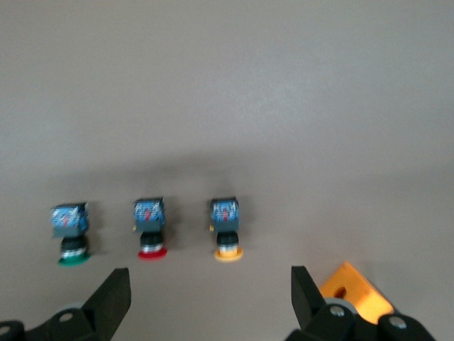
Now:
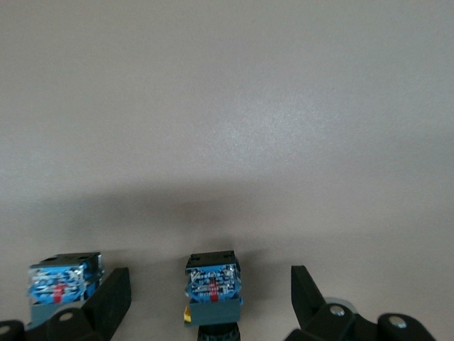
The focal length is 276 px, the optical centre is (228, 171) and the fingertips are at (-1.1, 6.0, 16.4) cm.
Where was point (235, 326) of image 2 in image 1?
[236, 233]
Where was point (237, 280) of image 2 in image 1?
[237, 210]
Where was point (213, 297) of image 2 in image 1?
[225, 218]
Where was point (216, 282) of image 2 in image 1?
[226, 210]
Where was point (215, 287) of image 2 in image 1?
[225, 213]
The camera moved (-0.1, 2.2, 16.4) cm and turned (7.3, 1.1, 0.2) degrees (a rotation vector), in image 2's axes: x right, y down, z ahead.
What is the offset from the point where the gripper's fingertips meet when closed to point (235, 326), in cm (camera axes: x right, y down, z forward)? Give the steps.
In image 1: (236, 233)
Lens distortion: small
Without the rotation = (236, 233) rotated by (-7.3, -1.1, -0.2) degrees = (231, 271)
Parallax in y = 271 - 326 = -55 px
Pixels from centre = 271 - 171 = 100 px
Depth = (focal length * move down - pixels from centre * move ahead) / parallax = (276 * 2.2 - 100 * 16.4) / (-55) = (607.2 - 1640) / (-55) = -1032.8 / (-55) = 18.8 cm
Right of the camera = (x - centre x) * depth / focal length = (235 - 228) * 18.8 / 276 = 0.5 cm
Down from the camera = (y - centre y) * depth / focal length = (326 - 171) * 18.8 / 276 = 10.6 cm
From the fingertips = (right, down, depth) - fingertips = (0.5, 10.6, 18.8) - (-1.1, 6.0, 16.4) = (1.6, 4.6, 2.4) cm
Between the fingers? no
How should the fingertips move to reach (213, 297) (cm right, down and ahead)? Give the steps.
In image 1: (225, 218)
Lens distortion: small
Without the rotation = (225, 218) rotated by (-7.3, -1.1, -0.2) degrees = (220, 255)
Parallax in y = 255 - 297 = -42 px
Pixels from centre = 255 - 171 = 84 px
Depth = (focal length * move down - pixels from centre * move ahead) / parallax = (276 * 2.2 - 84 * 16.4) / (-42) = (607.2 - 1377.6) / (-42) = -770.4 / (-42) = 18.3 cm
Right of the camera = (x - centre x) * depth / focal length = (213 - 228) * 18.3 / 276 = -1.0 cm
Down from the camera = (y - centre y) * depth / focal length = (297 - 171) * 18.3 / 276 = 8.4 cm
From the fingertips = (right, down, depth) - fingertips = (-1.0, 8.4, 18.3) - (-1.1, 6.0, 16.4) = (0.1, 2.4, 1.9) cm
Between the fingers? no
